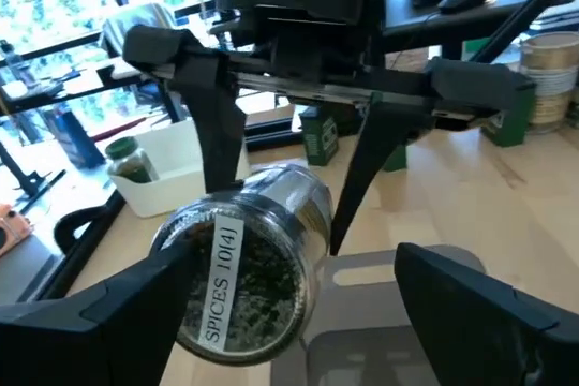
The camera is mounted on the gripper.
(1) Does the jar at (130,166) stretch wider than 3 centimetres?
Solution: Yep.
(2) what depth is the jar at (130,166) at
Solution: Approximately 46.6 centimetres.
